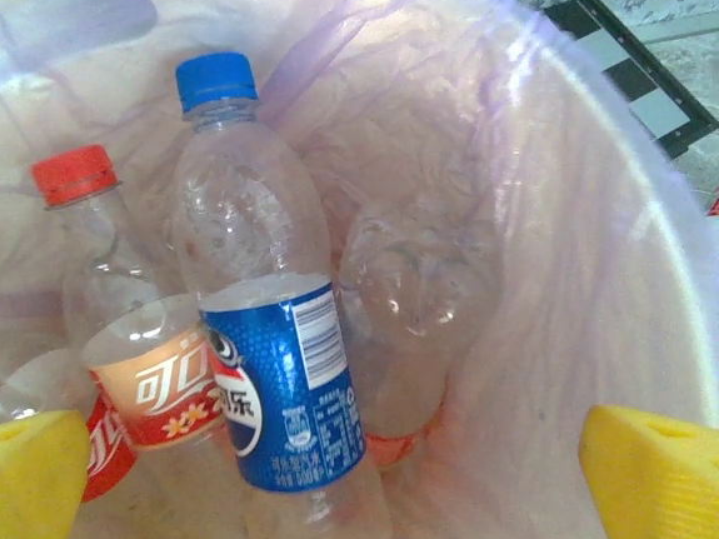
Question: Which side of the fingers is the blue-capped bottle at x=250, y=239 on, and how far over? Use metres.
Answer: Best guess: 0.032 metres left.

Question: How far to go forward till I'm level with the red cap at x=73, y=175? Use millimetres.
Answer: Approx. 120 millimetres.

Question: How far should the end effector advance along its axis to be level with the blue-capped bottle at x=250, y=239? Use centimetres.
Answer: 10.8 centimetres from the fingertips.

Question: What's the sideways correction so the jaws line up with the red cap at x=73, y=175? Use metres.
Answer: 0.104 metres left or so.

